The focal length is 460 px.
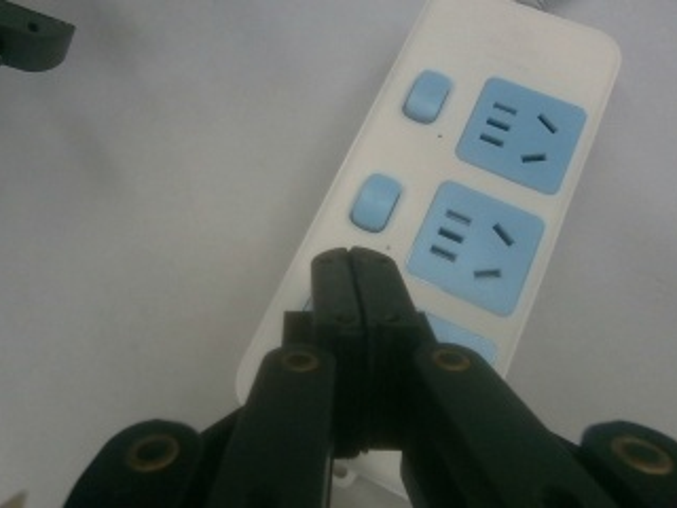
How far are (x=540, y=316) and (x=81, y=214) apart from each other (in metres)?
0.176

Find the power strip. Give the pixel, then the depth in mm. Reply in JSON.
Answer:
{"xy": [538, 53], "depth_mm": 161}

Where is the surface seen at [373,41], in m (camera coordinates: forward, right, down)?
(0.196, 0.015, -0.090)

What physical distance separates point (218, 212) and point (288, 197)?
2.8 centimetres

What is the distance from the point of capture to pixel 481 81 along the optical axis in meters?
0.158

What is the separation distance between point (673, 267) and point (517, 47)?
97 mm

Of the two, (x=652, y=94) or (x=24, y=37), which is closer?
(x=24, y=37)

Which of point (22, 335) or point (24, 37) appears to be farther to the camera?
point (22, 335)

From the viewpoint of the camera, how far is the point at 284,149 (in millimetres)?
183

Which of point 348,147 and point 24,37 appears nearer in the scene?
point 24,37

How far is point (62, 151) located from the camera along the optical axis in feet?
0.593

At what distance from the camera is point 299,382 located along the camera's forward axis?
0.066 m

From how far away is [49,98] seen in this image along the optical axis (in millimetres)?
187

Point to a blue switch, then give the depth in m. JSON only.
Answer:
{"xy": [377, 200], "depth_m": 0.144}

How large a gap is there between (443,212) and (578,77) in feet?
0.224

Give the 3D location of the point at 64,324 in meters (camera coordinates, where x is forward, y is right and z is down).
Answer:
(0.163, -0.101, 0.026)

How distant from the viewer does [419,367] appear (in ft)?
0.232

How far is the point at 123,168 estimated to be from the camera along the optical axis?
17.9cm

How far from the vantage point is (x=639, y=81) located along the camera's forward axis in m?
0.192
